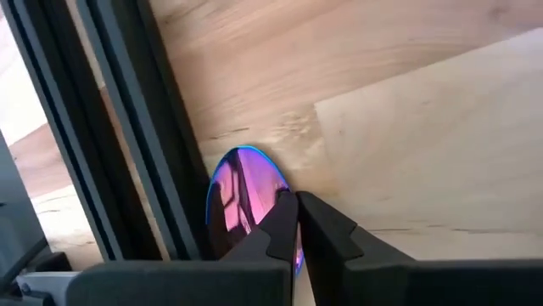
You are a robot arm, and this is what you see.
the spot at pixel <340, 248> camera depth: 0.062 m
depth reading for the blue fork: Not in the image
depth of the pink-and-blue spoon: 0.114 m
